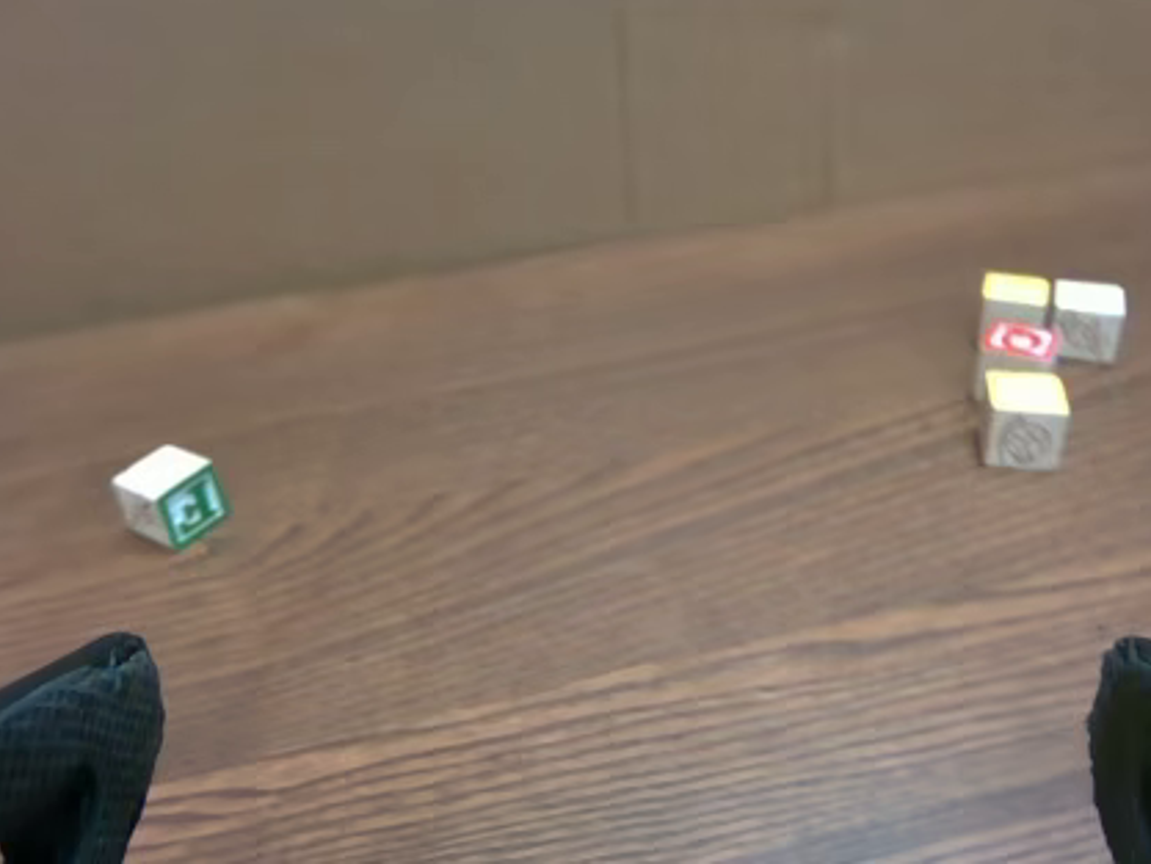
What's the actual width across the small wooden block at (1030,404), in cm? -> 3.1cm
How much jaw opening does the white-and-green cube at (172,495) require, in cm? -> 4.1cm
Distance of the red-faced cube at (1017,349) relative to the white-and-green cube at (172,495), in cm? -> 37.2cm
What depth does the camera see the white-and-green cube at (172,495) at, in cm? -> 36.6cm
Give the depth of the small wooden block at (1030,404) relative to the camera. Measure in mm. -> 369mm
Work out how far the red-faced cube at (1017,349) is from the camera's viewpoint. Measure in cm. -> 40.6cm
